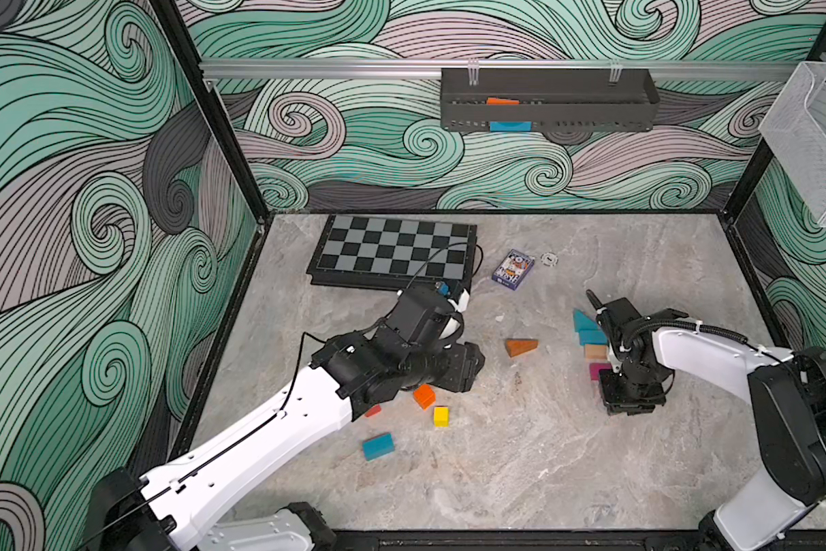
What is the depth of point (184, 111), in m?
0.961
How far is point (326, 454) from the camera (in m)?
0.861
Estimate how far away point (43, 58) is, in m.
0.647
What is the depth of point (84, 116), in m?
0.720
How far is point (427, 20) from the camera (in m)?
0.924
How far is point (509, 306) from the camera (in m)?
1.065
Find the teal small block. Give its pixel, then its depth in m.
(381, 445), 0.871 m
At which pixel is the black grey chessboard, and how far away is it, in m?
(355, 251), 1.107 m
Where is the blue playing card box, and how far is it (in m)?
(514, 270), 1.097 m
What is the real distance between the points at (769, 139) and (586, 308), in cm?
48.9
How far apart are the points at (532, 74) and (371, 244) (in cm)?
50.3
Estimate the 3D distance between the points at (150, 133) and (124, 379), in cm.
41.5
